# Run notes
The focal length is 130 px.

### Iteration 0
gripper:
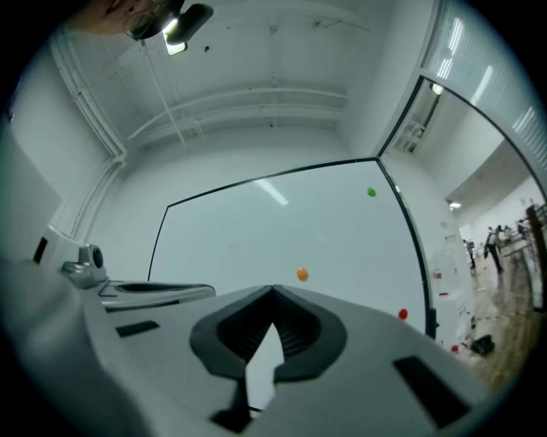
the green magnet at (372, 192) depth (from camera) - 372 millimeters.
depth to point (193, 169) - 1387 millimeters.
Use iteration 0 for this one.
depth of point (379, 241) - 308 millimeters.

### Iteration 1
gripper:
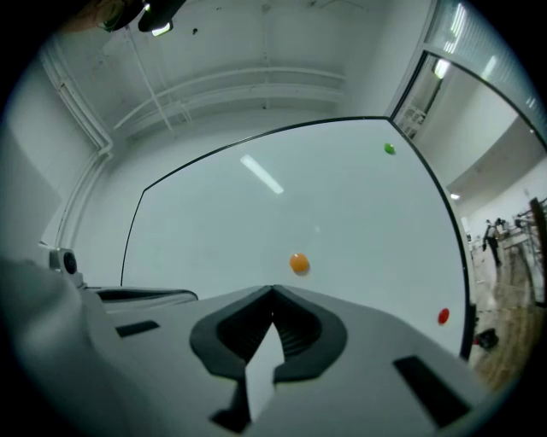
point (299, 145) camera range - 312 millimeters.
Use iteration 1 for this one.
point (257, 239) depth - 244 millimeters.
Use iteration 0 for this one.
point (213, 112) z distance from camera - 1368 millimeters.
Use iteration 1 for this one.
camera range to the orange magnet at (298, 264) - 206 millimeters.
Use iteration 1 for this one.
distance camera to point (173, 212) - 358 millimeters.
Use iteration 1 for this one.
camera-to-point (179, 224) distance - 329 millimeters.
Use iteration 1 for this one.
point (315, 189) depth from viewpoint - 252 millimeters.
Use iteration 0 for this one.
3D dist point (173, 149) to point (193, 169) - 882 millimeters.
